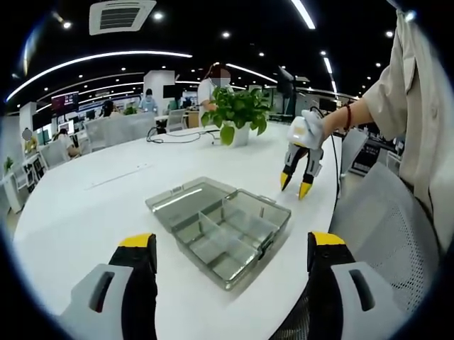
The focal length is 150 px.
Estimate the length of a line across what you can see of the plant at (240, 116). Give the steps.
Actual size ≈ 30.8 cm
Endpoints: (203, 114), (267, 118)
Size in pixels = √((267 - 203)² + (118 - 114)²) = 64 px
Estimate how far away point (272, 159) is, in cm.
60.5
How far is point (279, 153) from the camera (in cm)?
67.6
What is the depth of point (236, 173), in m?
0.47
